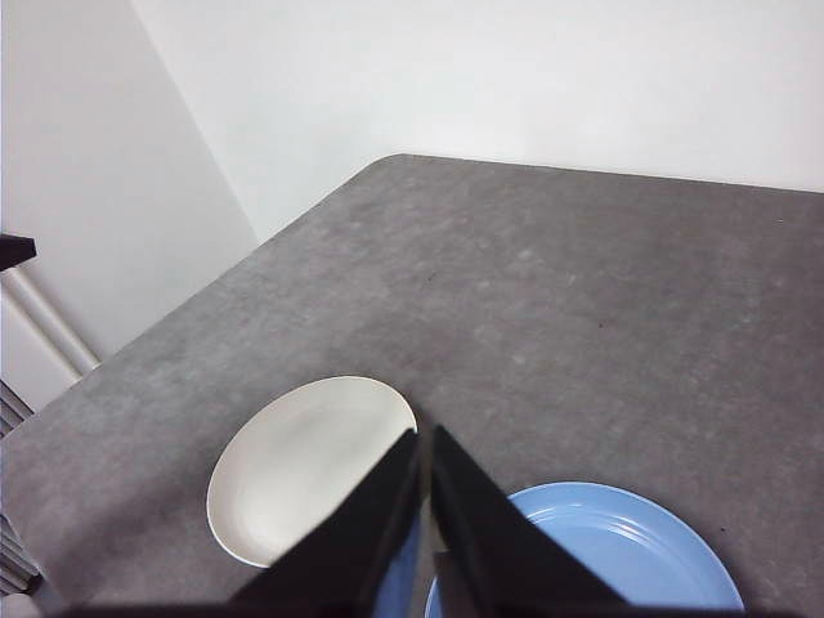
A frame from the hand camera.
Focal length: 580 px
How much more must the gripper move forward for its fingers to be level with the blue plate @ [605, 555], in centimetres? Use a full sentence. In the pointing direction, the distance still to close between the jaws and the blue plate @ [605, 555] is 21.5 cm.
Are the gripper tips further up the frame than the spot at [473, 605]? Yes.
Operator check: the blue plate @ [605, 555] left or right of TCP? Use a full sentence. To line up with the blue plate @ [605, 555], the gripper must shift right.
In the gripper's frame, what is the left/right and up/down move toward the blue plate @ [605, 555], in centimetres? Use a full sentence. To line the gripper up with the blue plate @ [605, 555] in its own frame, it should move 12.9 cm to the right and 24.0 cm down.
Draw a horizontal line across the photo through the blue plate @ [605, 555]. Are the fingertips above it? Yes.
